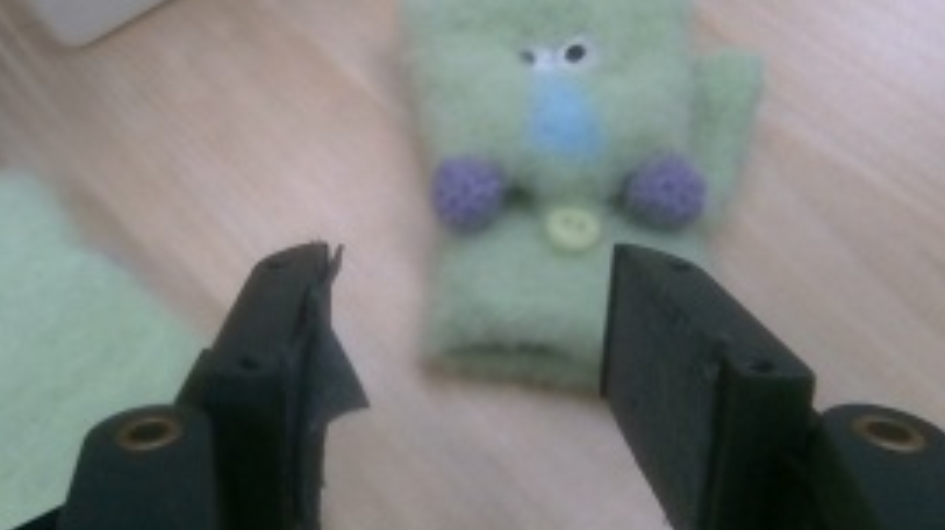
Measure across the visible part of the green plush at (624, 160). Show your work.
Actual span ~ 7.1 cm
Opposite edges: (429, 169), (739, 156)
Span in the image = sqrt((739 - 429)**2 + (169 - 156)**2) = 310 px
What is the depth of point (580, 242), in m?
0.152
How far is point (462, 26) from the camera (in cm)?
17.5
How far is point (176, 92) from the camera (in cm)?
19.7
